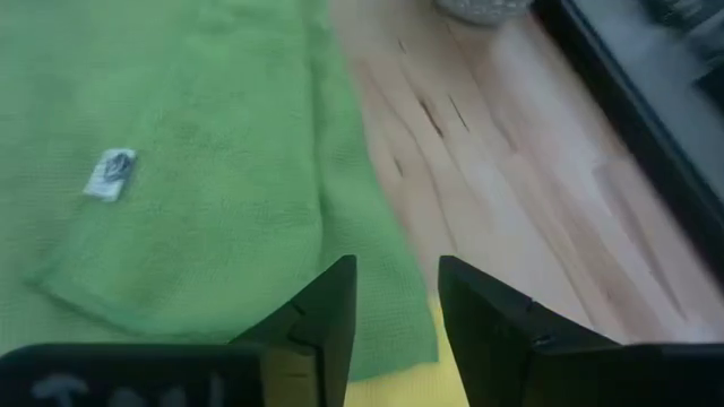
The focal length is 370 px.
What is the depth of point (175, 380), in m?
0.036
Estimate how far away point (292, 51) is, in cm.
20.9
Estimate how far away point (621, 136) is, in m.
0.265
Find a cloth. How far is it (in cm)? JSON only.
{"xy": [201, 83], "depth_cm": 18.3}
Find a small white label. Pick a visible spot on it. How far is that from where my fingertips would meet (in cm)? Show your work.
Where the fingertips would meet: at (399, 268), depth ≈ 10.9 cm
Small white label: at (111, 171), depth ≈ 15.1 cm
Forward = object depth − fingertip depth = 15.1 − 10.9 = 4.2 cm
Right of the fingertips ≈ -11.5 cm
Down from the fingertips ≈ -3.3 cm
Straight-line distance = √(forward² + right² + down²) = √(4.2² + (-11.5)² + (-3.3)²) = 12.7 cm
